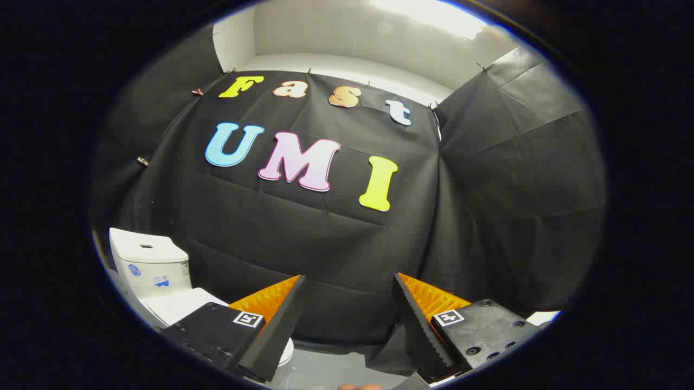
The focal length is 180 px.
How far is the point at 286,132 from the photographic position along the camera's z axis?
874 millimetres

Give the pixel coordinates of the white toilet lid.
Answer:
(179, 304)

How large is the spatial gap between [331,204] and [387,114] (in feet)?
2.65

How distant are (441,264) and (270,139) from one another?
1155 millimetres

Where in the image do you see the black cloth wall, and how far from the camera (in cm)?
(325, 244), 78.8 cm

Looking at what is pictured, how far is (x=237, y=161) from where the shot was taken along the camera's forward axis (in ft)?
2.57

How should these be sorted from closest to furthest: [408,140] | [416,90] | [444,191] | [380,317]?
[380,317] < [444,191] < [408,140] < [416,90]

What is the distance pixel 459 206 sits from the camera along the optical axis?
801 mm

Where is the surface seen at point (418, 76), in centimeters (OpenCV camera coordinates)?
(101.2, -220.5, 190.2)

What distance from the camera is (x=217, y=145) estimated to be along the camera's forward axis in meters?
0.77

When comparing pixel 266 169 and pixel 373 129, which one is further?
pixel 373 129

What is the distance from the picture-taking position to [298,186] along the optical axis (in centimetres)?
82.2

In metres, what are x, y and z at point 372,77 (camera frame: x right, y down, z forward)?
(0.252, -1.752, 1.639)

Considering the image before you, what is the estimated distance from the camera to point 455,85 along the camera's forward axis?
1819mm

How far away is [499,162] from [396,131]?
0.67 m

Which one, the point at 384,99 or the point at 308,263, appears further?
the point at 384,99

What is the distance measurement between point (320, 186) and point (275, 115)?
61.4 centimetres

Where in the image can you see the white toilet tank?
(149, 262)

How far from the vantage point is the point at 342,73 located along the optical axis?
1.26m

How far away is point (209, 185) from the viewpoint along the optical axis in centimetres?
71.8
